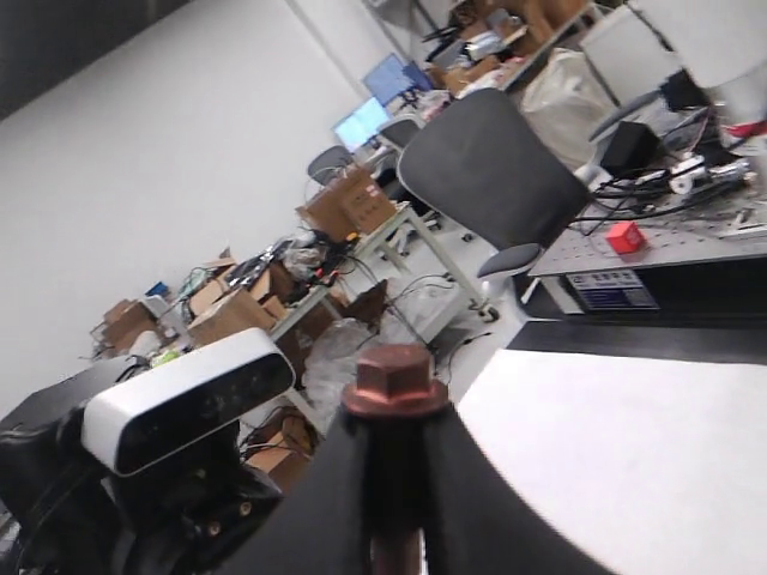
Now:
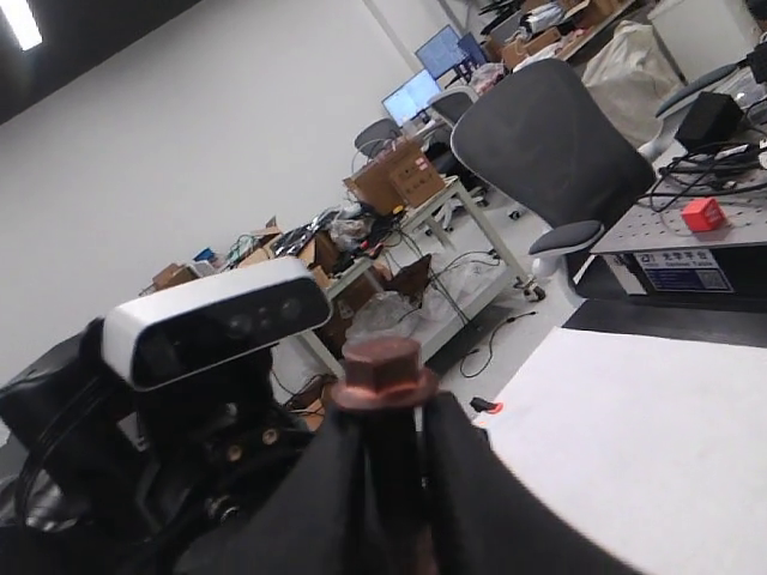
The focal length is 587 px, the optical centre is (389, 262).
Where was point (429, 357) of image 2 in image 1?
hidden
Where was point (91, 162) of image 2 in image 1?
out of view
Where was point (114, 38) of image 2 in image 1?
out of view
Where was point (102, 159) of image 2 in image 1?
out of view
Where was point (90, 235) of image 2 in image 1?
out of view
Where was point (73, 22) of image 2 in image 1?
out of view
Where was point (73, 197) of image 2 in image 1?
out of view
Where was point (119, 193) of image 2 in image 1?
out of view
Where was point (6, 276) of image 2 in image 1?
out of view
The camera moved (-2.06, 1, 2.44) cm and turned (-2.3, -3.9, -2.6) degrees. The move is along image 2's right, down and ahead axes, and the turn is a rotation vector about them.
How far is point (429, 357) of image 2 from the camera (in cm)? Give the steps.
Match in image 1: hidden, so can't triangulate
Estimated depth: about 241.3 cm
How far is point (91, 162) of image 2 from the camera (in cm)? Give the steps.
Match in image 1: out of view, so can't triangulate
Estimated depth: about 310.3 cm
